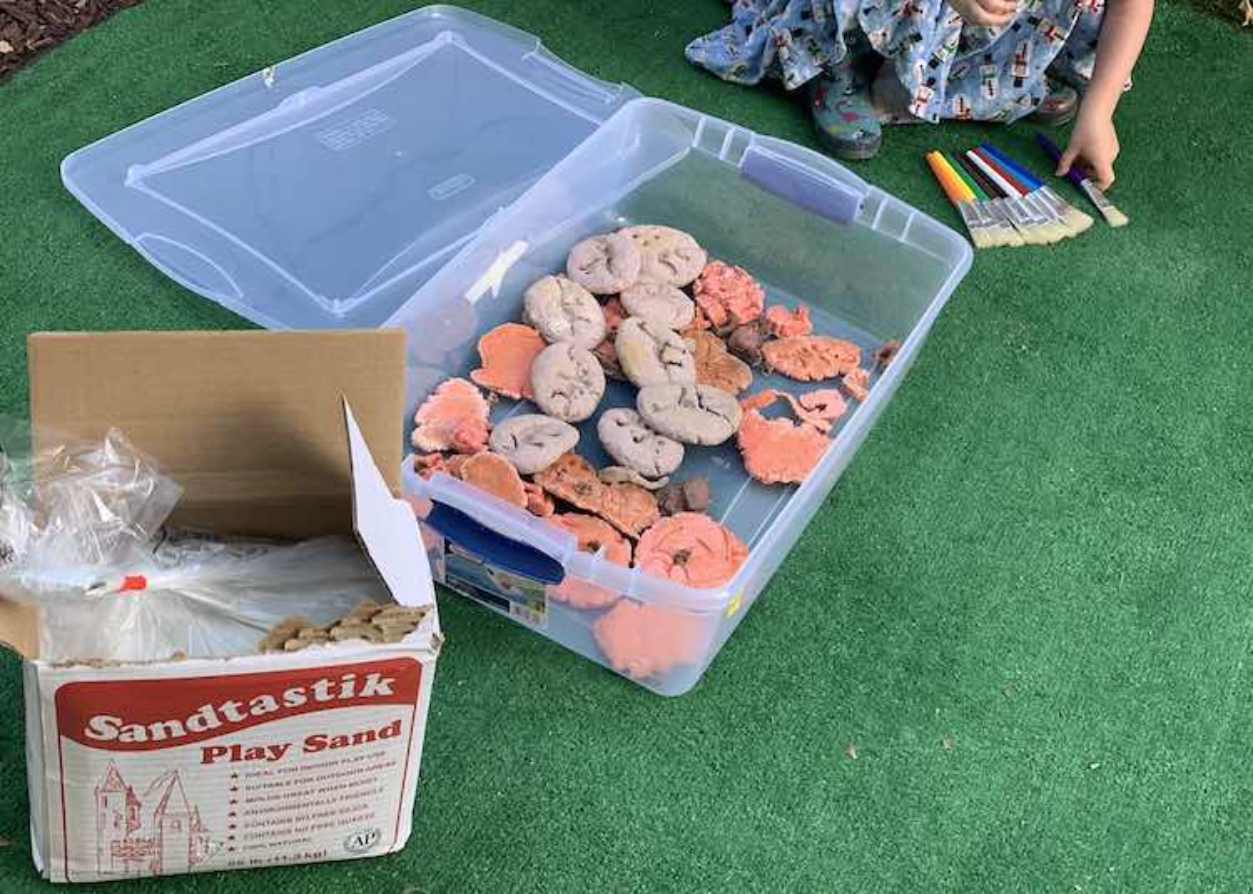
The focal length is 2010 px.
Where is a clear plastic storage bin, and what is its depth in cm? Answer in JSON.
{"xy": [742, 229], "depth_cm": 239.2}
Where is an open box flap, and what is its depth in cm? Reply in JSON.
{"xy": [233, 416], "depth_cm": 174.3}
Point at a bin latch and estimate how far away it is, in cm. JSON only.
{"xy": [802, 186], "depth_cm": 231.1}
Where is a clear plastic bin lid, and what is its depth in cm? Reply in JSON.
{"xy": [343, 167], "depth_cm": 244.6}
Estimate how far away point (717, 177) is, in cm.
237.9
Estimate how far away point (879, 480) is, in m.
2.237
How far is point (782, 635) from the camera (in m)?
2.088
